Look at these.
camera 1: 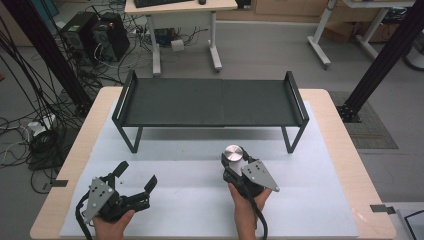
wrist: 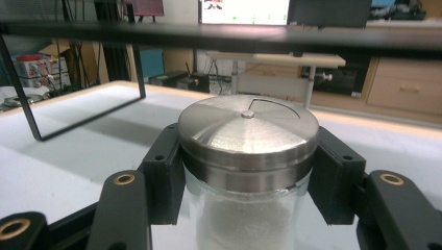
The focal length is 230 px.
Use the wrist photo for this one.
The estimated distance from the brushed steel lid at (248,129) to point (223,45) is 15 cm.
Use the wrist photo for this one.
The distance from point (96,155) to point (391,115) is 284 cm.
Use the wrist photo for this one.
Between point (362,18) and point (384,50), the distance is 188 cm.
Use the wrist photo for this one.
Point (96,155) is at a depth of 35 cm.
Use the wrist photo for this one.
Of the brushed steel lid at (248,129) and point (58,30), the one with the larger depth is point (58,30).
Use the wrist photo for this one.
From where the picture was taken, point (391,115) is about 237 cm away.
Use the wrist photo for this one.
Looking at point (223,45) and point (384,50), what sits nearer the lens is point (384,50).
